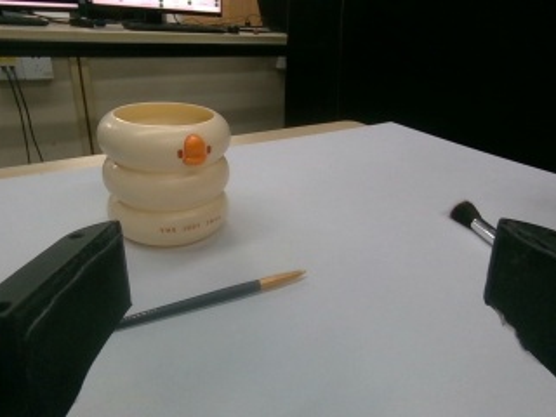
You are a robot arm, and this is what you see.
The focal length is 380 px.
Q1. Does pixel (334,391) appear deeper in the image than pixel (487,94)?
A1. no

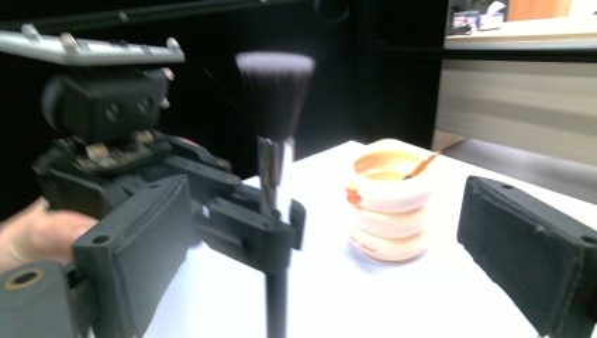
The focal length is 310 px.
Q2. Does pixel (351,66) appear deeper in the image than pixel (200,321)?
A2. yes

